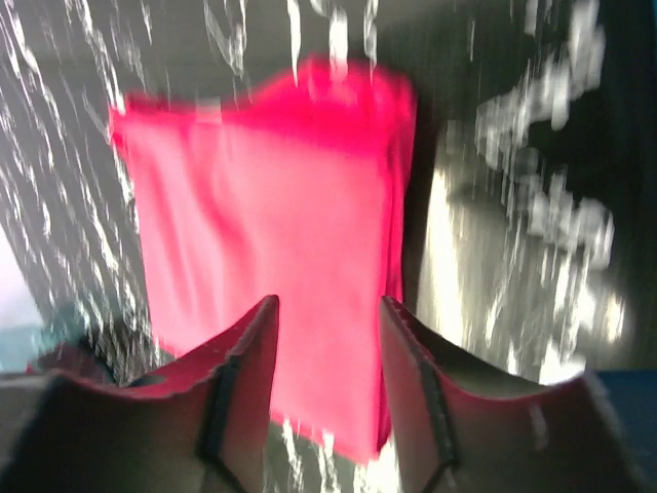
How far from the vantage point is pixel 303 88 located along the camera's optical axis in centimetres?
19.8

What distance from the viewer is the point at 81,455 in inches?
1.38

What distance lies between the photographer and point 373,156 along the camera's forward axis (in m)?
0.17

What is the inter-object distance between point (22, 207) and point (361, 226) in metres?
0.61

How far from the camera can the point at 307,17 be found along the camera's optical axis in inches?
7.69

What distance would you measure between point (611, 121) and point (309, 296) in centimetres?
15.3

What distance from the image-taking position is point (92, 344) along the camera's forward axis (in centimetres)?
60.1

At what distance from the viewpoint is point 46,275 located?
2.036ft

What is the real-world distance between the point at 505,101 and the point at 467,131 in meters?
0.02

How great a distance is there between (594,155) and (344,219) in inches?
4.05

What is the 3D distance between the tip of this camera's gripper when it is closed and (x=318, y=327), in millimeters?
78

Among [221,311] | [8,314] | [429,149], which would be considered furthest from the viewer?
[8,314]

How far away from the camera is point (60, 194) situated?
1.543 ft

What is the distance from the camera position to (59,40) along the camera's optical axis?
34.6 centimetres

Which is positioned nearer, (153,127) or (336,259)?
(336,259)

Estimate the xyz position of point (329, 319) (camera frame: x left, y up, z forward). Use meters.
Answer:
(0.002, -0.037, 0.217)

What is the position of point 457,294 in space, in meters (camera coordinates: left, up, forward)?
(-0.062, -0.021, 0.199)

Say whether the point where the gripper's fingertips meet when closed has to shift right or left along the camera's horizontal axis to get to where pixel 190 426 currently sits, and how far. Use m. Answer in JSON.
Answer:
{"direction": "left", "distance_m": 0.017}

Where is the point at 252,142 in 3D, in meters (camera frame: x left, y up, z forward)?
(0.042, 0.056, 0.208)

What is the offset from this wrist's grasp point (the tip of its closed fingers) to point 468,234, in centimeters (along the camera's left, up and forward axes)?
(-6.4, 2.7, 3.5)

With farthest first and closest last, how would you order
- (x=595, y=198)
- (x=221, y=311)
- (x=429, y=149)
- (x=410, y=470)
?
(x=221, y=311)
(x=429, y=149)
(x=595, y=198)
(x=410, y=470)

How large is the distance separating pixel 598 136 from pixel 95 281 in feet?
1.76

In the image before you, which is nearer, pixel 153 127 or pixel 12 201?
pixel 153 127

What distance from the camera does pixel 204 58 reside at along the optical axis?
24.7 cm

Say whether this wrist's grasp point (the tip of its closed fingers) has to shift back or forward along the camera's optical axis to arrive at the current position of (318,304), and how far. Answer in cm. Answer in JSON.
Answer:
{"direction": "forward", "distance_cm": 6.8}

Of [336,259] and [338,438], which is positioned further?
[338,438]

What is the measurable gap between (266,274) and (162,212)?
4.06 inches
